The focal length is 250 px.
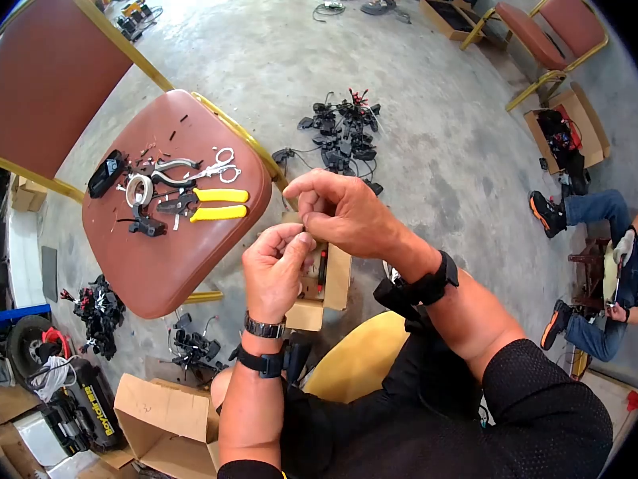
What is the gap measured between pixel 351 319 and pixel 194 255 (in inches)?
23.19

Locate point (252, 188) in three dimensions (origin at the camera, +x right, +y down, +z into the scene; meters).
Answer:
(-0.101, -0.078, 0.359)

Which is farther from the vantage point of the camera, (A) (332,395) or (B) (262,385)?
(A) (332,395)

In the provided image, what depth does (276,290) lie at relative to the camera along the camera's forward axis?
271 millimetres

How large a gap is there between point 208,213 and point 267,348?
0.696 feet

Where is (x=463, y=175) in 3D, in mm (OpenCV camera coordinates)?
(571, -251, 820)

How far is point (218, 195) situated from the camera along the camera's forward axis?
34.6 cm

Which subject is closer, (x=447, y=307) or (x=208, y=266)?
(x=447, y=307)

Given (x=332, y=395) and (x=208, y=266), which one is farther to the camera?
(x=332, y=395)

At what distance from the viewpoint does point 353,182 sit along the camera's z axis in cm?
24.8

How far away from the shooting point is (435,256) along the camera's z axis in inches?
10.25

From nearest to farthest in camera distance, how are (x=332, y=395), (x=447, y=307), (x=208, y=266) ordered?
1. (x=447, y=307)
2. (x=208, y=266)
3. (x=332, y=395)

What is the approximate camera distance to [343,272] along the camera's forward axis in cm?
65.2

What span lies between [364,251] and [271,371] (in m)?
0.191

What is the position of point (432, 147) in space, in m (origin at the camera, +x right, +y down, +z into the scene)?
(0.441, -0.353, 0.827)

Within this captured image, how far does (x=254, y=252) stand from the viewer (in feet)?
0.907

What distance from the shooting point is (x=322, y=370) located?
20.82 inches

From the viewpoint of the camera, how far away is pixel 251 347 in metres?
0.273

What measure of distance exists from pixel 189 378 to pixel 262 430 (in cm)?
69.4

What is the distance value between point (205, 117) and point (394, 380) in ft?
2.050

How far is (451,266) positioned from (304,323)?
480 millimetres

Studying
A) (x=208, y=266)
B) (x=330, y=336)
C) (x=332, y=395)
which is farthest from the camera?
(x=330, y=336)

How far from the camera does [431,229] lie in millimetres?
814
